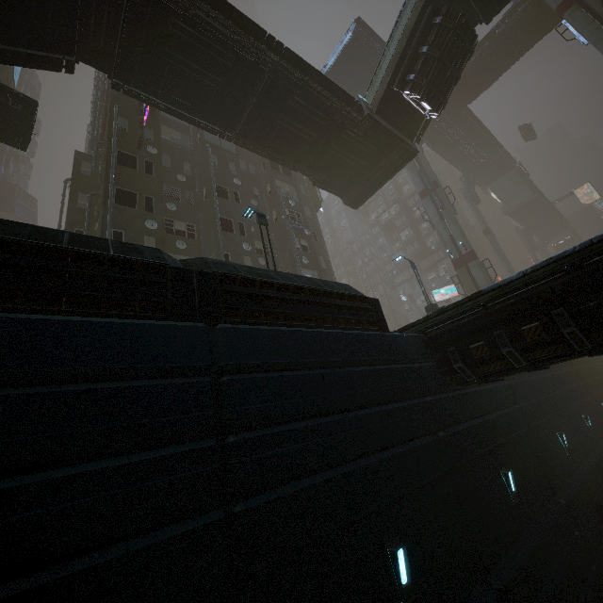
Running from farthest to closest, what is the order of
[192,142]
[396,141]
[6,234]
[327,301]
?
[192,142]
[396,141]
[327,301]
[6,234]

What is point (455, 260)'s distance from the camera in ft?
97.0

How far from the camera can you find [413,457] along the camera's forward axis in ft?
22.5

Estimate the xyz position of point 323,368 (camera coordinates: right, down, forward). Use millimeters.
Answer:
(494, 1502, 6723)

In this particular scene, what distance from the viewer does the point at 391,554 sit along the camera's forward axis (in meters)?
5.58

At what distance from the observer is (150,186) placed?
18.1m

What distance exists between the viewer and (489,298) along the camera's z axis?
8.30 metres

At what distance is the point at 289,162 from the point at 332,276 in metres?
10.9

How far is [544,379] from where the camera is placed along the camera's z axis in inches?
585

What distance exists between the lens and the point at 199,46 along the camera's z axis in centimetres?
1338

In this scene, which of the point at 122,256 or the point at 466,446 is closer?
the point at 122,256

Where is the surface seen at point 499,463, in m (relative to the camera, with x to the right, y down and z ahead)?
(6.16, 5.02, 9.36)

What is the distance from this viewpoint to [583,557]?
9.42m

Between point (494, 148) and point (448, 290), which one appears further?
point (494, 148)

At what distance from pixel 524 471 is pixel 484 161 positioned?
47677 mm

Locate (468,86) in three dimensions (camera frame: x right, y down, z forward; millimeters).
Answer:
(18911, -24345, 34094)

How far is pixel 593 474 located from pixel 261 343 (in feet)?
54.7

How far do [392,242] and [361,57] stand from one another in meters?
34.3

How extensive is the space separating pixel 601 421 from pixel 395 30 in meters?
26.6

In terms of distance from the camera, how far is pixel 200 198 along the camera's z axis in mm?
22141

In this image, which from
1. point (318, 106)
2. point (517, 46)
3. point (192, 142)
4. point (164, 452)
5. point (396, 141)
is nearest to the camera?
point (164, 452)

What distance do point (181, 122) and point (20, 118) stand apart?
10662mm

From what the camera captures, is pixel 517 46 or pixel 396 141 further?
pixel 517 46
